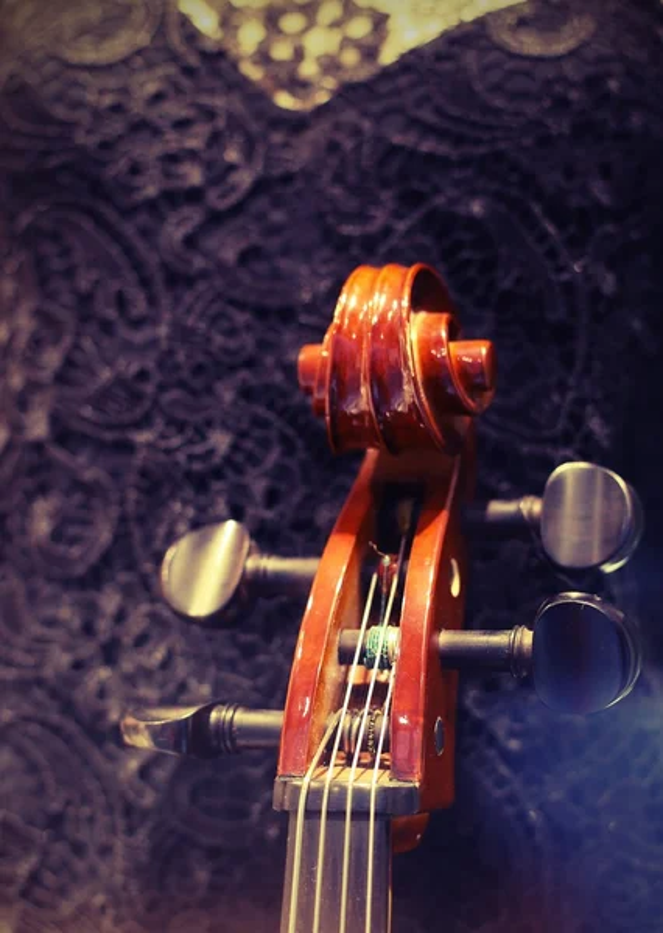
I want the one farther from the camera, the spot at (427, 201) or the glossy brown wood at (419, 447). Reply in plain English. The spot at (427, 201) is the more distant one.
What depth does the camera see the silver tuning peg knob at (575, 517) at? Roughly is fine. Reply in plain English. The silver tuning peg knob at (575, 517) sits about 31cm away.
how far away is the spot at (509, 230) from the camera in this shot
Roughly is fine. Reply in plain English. That's 36cm.
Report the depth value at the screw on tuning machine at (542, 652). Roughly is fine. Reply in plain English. The camera is 29cm from the screw on tuning machine at (542, 652).
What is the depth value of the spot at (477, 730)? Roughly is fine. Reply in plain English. Estimated at 35cm.
